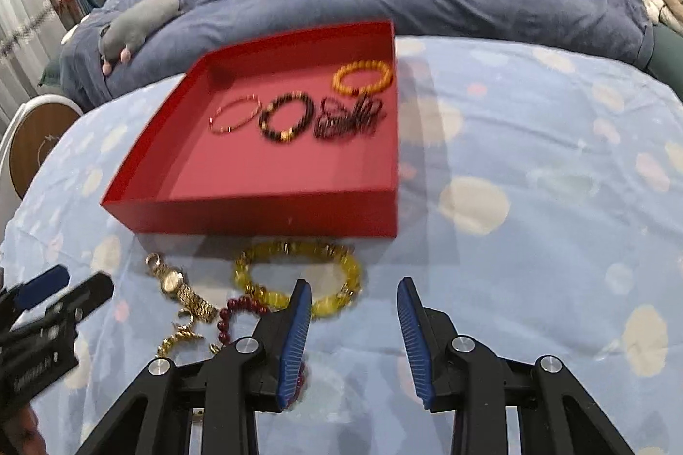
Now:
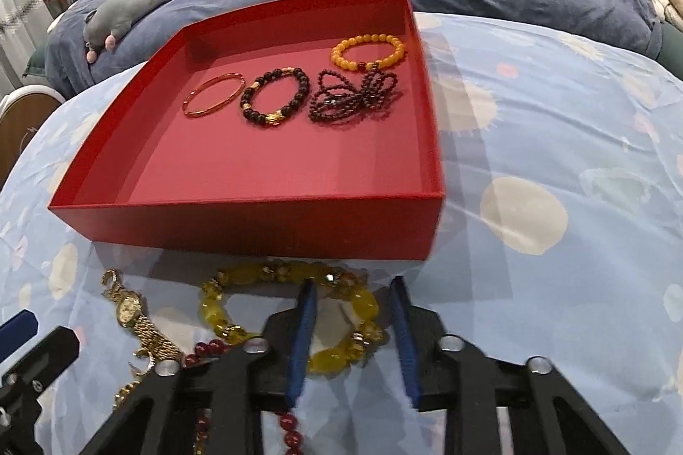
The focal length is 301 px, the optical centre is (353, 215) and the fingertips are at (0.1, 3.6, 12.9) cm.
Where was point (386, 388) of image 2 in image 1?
[367, 327]
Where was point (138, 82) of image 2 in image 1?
[169, 104]
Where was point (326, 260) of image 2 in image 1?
[324, 238]
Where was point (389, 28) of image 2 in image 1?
[380, 56]
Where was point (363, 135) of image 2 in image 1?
[354, 148]
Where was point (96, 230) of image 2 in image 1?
[140, 222]
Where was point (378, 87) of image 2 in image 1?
[367, 110]
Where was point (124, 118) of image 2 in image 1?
[159, 133]
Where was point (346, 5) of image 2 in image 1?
[345, 36]
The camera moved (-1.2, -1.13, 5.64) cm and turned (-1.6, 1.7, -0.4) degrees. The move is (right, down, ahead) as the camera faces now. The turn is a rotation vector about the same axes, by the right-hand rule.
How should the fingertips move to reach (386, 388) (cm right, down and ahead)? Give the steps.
Same point in image 1: (367, 327)
Lens distortion: too large to triangulate
Estimated depth ≈ 10.4 cm
Right of the camera ≈ 1.3 cm
Down from the camera ≈ 6.8 cm
From the fingertips = (right, down, depth) − fingertips = (1.3, 6.8, 10.4) − (0.1, 3.6, 12.9) = (1.2, 3.2, -2.5) cm
Would closing now pinch that exact spot? no
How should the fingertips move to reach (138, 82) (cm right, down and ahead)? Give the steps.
Same point in image 1: (169, 104)
Lens distortion: too large to triangulate
Estimated depth ≈ 20.1 cm
Right of the camera ≈ -19.6 cm
Down from the camera ≈ -12.1 cm
From the fingertips = (right, down, depth) − fingertips = (-19.6, -12.1, 20.1) − (0.1, 3.6, 12.9) = (-19.7, -15.7, 7.2) cm
Would closing now pinch that exact spot? no
